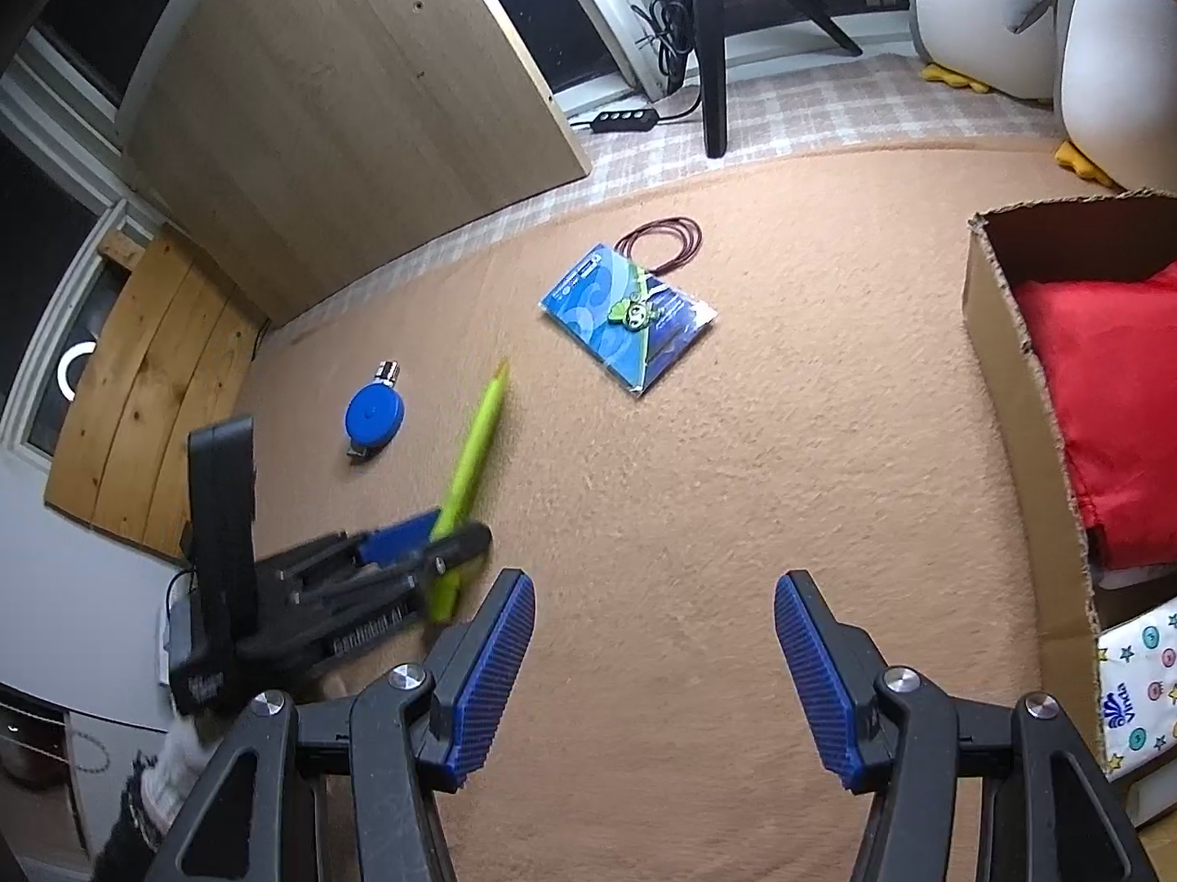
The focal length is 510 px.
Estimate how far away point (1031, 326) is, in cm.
15.6
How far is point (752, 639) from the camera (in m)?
0.19
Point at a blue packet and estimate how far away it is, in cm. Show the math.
Position in the image: (638, 323)
Edges: (590, 350), (657, 278)
Span in pixels = √((657 - 590)² + (350 - 278)²) = 98 px
Physical span ≈ 5.6 cm
Depth = focal length · physical span / span in pixels = 510 · 5.6 / 98 = 29.1 cm
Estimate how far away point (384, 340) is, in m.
0.40
